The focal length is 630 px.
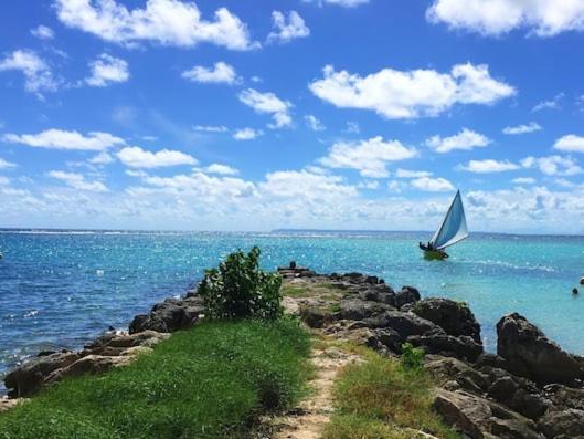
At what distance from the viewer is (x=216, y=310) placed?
1818 cm

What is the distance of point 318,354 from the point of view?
15985mm

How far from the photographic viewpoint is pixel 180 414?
9264 millimetres

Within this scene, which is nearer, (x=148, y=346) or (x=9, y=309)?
(x=148, y=346)

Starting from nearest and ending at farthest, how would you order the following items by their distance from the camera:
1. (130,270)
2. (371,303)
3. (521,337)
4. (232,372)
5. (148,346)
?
1. (232,372)
2. (148,346)
3. (521,337)
4. (371,303)
5. (130,270)

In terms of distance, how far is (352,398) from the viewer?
11357 mm

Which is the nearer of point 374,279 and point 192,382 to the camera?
point 192,382

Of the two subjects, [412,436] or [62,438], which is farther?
[412,436]

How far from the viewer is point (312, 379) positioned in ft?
44.4

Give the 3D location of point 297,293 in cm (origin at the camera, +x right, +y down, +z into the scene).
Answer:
(28, 369, 3137)

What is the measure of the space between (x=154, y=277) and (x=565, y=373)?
44.6 metres

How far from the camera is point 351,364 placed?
563 inches

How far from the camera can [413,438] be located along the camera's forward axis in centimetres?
957

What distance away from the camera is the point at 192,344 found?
14.0m

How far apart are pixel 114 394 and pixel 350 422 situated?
377 cm

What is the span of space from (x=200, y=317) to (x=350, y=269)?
5291 centimetres

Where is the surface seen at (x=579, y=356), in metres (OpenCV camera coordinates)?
(10.66, 5.09, 22.85)

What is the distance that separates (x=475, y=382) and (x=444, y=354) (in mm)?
2816

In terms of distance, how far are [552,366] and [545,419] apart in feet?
19.8

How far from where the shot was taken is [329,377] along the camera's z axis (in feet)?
45.0

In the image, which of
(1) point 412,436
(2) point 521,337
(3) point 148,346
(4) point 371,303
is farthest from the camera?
(4) point 371,303

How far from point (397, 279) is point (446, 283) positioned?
6051 mm

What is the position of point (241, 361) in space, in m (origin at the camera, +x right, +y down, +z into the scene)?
(-0.98, 2.74, 12.23)
